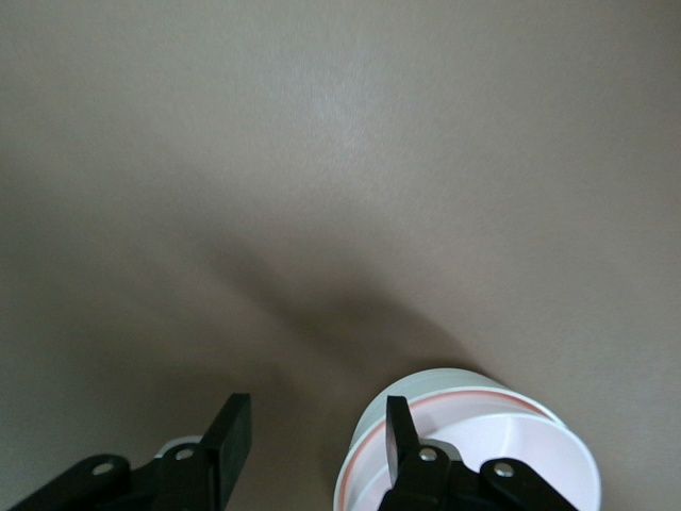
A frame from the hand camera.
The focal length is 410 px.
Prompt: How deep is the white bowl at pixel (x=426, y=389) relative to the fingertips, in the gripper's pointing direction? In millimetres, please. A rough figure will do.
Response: 28 mm.

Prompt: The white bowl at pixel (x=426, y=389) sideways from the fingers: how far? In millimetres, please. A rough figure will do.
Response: Right by 49 mm.

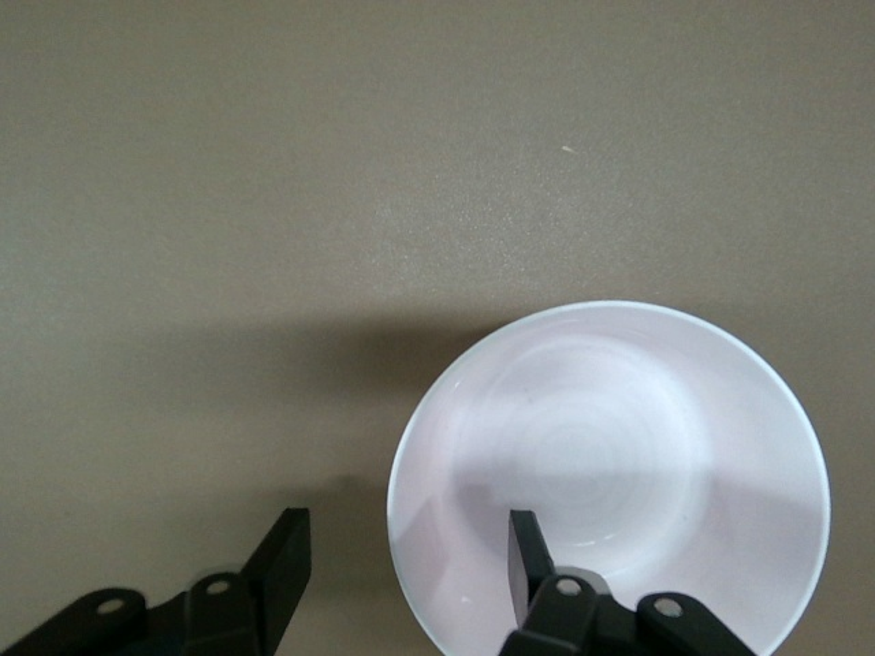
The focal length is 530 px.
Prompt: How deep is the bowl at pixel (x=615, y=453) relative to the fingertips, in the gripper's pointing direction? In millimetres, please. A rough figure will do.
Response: 24 mm.

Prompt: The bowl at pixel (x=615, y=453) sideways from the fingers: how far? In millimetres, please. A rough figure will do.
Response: Right by 72 mm.

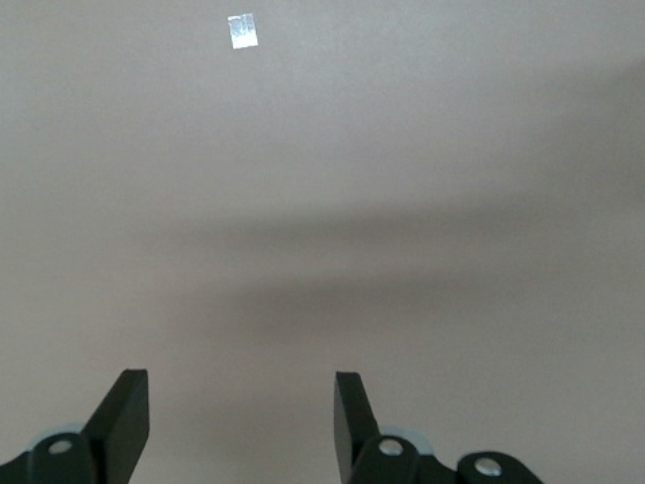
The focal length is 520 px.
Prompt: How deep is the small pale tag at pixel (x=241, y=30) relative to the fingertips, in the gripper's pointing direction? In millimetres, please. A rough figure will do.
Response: 351 mm.

